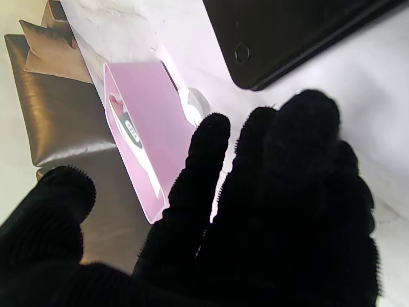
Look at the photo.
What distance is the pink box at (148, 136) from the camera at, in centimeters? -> 21.2 centimeters
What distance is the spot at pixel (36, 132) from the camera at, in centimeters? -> 52.3 centimeters
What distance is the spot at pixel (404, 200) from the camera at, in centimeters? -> 10.6 centimeters
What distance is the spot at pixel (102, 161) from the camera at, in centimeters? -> 55.5 centimeters
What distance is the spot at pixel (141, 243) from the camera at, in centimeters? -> 50.3 centimeters
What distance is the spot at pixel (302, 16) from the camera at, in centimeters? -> 10.3 centimeters
